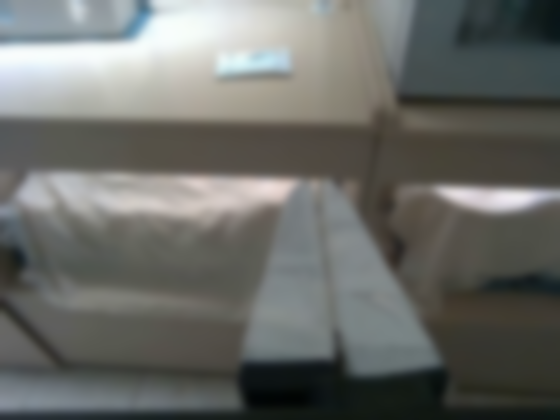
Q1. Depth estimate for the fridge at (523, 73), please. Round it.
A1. 49 centimeters

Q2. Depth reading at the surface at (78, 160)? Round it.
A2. 57 centimeters

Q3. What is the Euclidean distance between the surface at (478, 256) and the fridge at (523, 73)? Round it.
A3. 42 centimeters

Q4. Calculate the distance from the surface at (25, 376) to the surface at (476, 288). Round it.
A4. 130 centimeters

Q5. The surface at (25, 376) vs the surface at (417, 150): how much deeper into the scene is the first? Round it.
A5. 63 centimeters

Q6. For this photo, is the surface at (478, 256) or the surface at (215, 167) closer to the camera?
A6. the surface at (215, 167)

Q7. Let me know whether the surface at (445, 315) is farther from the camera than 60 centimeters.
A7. yes

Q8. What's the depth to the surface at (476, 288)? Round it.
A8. 85 centimeters

